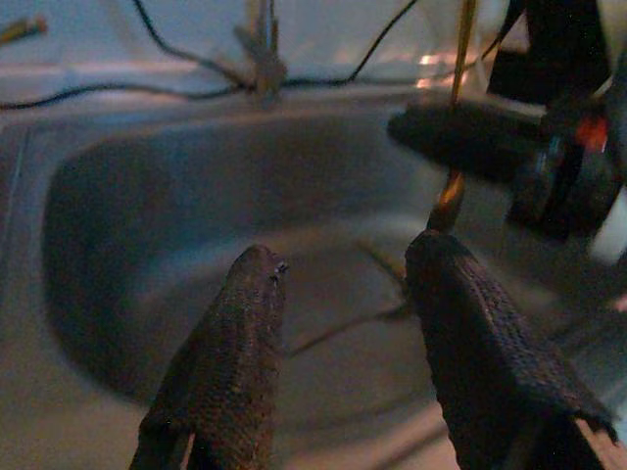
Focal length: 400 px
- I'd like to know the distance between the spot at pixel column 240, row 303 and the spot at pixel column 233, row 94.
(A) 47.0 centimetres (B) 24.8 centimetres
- A
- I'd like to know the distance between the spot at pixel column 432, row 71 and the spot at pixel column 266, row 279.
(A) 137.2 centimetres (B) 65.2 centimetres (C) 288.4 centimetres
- B
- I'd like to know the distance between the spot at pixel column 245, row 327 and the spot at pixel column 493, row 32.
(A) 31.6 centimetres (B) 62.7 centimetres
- B
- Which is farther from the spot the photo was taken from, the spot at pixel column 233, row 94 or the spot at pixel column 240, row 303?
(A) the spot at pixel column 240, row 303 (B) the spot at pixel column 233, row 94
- B
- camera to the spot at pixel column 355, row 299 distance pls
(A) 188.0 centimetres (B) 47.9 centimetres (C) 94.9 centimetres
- B
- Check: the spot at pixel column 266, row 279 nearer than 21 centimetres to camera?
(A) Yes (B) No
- A
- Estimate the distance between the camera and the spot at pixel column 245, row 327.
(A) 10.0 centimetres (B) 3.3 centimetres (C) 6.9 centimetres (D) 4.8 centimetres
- C
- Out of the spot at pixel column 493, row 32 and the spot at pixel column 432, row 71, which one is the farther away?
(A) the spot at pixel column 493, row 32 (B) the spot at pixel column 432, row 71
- B
